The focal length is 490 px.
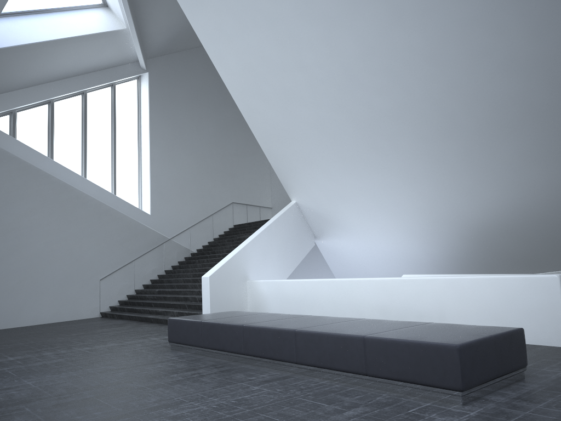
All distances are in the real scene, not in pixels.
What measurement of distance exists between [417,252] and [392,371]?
10103 millimetres

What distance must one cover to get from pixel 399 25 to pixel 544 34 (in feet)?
7.85

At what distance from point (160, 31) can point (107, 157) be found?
523 cm

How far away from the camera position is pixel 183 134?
21188mm

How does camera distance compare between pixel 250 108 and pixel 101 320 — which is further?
pixel 101 320

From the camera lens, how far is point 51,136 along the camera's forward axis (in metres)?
16.5

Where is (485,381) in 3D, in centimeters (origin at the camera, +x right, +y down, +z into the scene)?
(207, 173, 491)

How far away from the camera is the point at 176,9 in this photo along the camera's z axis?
712 inches

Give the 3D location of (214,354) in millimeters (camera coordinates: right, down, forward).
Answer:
(-1057, 2310, 7775)

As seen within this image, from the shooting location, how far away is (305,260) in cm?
2419

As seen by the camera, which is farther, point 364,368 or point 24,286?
point 24,286

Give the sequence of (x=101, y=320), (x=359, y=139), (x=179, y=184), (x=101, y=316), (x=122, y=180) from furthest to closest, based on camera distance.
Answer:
1. (x=179, y=184)
2. (x=122, y=180)
3. (x=101, y=316)
4. (x=101, y=320)
5. (x=359, y=139)

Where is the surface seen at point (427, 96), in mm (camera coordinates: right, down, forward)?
(2881, -2246, 9552)

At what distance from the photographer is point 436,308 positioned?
29.5 feet

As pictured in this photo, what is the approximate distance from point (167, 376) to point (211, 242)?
15.1 meters

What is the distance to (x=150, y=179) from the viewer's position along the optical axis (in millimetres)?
19313

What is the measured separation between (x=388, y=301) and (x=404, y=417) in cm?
559

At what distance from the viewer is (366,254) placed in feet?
56.3

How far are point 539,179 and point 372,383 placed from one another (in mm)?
6286

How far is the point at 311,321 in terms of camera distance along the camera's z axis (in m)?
7.24

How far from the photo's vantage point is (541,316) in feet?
25.0

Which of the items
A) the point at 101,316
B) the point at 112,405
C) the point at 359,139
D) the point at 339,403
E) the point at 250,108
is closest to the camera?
the point at 339,403
